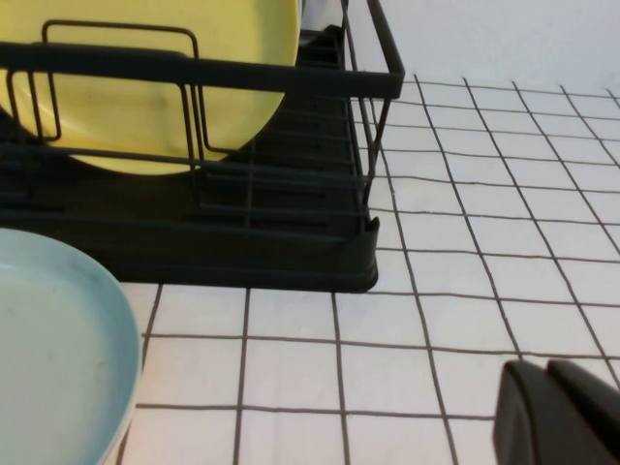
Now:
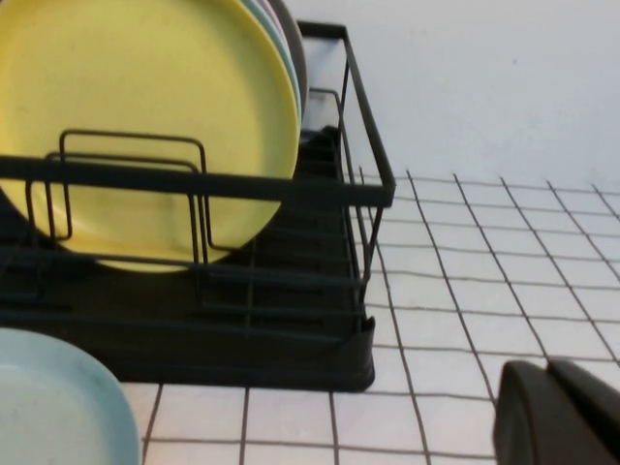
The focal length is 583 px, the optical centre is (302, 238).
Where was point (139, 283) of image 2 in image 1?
[134, 185]
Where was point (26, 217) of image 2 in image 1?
[10, 114]
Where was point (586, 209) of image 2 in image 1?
[600, 114]
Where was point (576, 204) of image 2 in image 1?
[590, 109]
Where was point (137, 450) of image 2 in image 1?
[137, 345]
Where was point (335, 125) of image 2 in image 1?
[339, 23]
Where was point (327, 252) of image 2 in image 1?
[330, 155]
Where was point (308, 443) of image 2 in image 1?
[310, 339]
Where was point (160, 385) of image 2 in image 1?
[159, 284]
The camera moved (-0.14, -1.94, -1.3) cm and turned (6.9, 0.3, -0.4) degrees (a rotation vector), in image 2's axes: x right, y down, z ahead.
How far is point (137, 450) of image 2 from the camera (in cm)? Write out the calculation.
Match in image 1: (137, 345)
Lens distortion: small
With the camera's turn undone = (137, 345) rotated by (-6.9, -0.3, 0.4) degrees = (128, 419)
Shift in y = 419 - 450 = -31 px
Pixels from centre = 419 - 238 = 181 px
Depth = (focal length * move down - pixels from centre * move ahead) / shift = (583 * (-1.94) - 181 * (-1.3)) / (-31) = (-1131.02 - (-235.3)) / (-31) = -895.72 / (-31) = 28.9 cm
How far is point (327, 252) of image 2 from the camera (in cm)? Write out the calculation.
Match in image 1: (330, 155)
Lens distortion: small
With the camera's turn undone = (330, 155) rotated by (-6.9, -0.3, 0.4) degrees = (327, 226)
Shift in y = 226 - 252 = -26 px
Pixels from centre = 226 - 238 = -12 px
Depth = (focal length * move down - pixels from centre * move ahead) / shift = (583 * (-1.94) - (-12) * (-1.3)) / (-26) = (-1131.02 - 15.6) / (-26) = -1146.62 / (-26) = 44.1 cm
